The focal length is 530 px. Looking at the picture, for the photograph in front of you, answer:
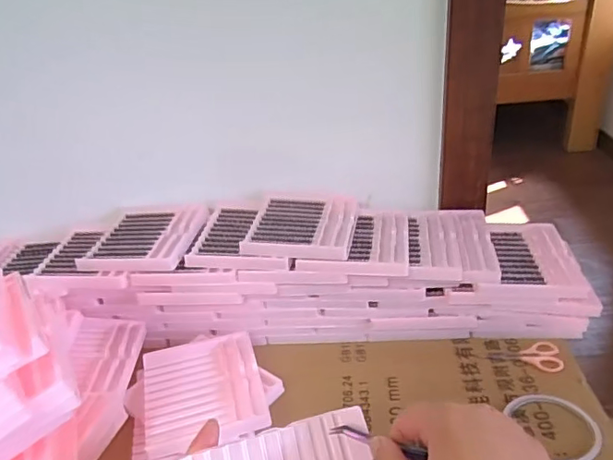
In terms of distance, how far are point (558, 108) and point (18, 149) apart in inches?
89.95

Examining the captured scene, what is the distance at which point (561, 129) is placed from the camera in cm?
246.6

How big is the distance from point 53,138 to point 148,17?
10.95 inches

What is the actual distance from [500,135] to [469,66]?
6.937 feet

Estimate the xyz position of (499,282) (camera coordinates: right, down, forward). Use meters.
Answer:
(0.231, 0.062, 0.638)

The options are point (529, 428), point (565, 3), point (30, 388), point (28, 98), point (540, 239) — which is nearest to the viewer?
point (30, 388)

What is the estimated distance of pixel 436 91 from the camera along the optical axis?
2.337 feet

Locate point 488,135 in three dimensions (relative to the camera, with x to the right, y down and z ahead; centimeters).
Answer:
(25.3, -13.1, 73.9)

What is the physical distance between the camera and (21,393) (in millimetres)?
386

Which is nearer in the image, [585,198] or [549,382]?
[549,382]

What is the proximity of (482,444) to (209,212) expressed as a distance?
0.54 meters

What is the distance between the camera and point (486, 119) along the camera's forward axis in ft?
2.38

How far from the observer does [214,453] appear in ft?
1.14

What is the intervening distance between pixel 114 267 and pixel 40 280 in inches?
3.71

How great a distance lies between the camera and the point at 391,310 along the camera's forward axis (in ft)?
2.25

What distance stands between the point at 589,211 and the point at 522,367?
161.7cm

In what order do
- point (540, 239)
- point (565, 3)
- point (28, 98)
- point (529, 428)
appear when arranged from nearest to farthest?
1. point (529, 428)
2. point (540, 239)
3. point (28, 98)
4. point (565, 3)

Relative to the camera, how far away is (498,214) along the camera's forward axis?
6.831 feet

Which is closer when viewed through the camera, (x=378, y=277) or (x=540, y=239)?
(x=378, y=277)

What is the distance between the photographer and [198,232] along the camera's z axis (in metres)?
0.72

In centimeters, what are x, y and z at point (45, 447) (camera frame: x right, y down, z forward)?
(-21.1, 17.6, 43.1)

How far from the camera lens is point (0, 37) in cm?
86.3

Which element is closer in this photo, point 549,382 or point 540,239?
point 549,382
